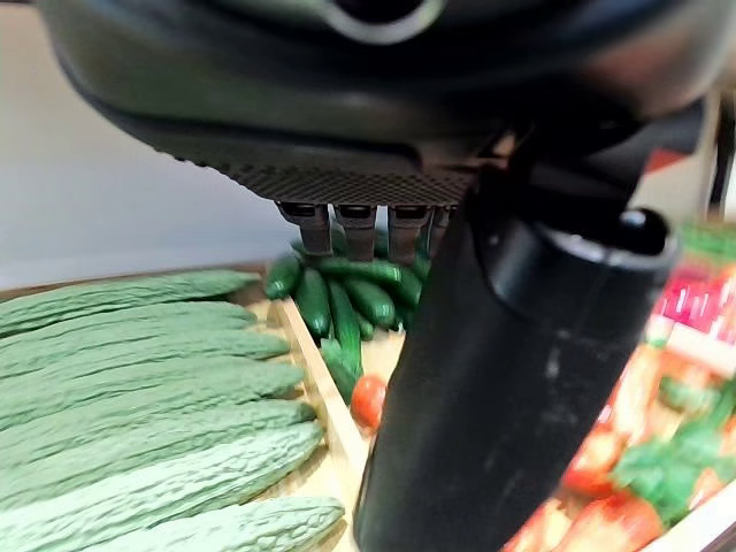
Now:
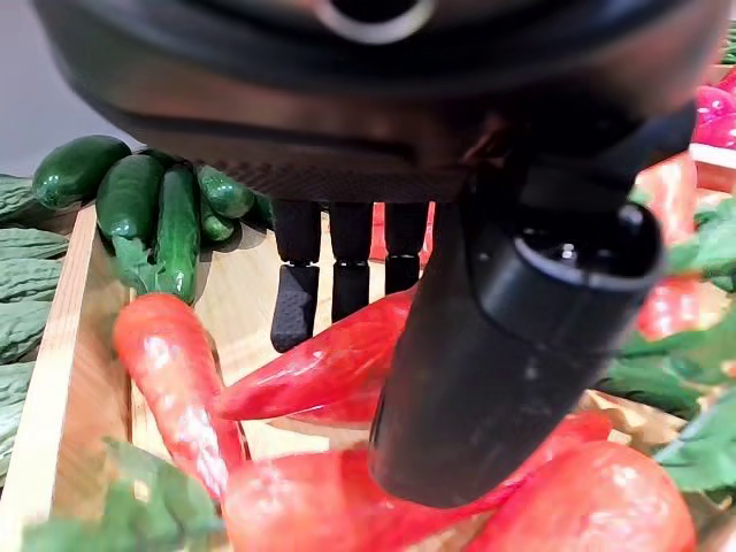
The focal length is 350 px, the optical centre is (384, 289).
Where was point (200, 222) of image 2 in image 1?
[359, 322]
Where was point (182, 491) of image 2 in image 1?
hidden
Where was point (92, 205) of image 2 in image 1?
[291, 299]
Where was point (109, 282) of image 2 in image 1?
[323, 358]
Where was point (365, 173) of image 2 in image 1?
on the gripper
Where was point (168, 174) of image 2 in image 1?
[335, 285]
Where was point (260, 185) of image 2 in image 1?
on the gripper
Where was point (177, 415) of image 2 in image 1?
hidden
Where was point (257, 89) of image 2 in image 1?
on the gripper
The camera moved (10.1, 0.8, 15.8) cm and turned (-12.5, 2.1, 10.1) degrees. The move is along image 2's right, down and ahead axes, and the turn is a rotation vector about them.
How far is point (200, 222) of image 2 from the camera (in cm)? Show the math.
Match in image 1: (359, 322)
Lens distortion: small
Corrected for the turn = (359, 322) rotated by (12.5, -2.1, -10.1) degrees = (345, 251)
Shift in x = 345 - 200 = 145 px
Pixels from centre = 345 - 384 = -39 px
Depth = (focal length * move right - pixels from centre * move ahead) / shift = (350 * 10.1 - (-39) * 15.8) / 145 = (3535 - (-616.2)) / 145 = 4151.2 / 145 = 28.6 cm
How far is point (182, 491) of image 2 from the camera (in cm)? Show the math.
Match in image 1: hidden, so can't triangulate
Depth by eye ≈ 12.6 cm
